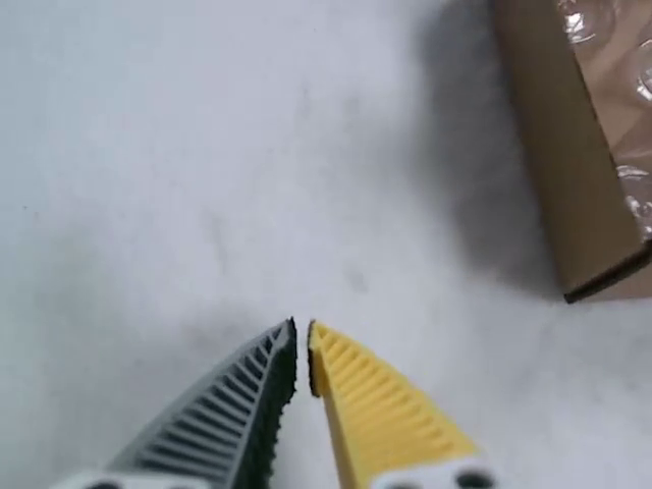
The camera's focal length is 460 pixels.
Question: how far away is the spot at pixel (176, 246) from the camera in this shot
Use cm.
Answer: approx. 19.5 centimeters

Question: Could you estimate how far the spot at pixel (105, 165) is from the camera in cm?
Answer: approx. 21.2 centimeters

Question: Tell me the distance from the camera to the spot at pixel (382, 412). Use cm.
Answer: approx. 9.8 centimeters

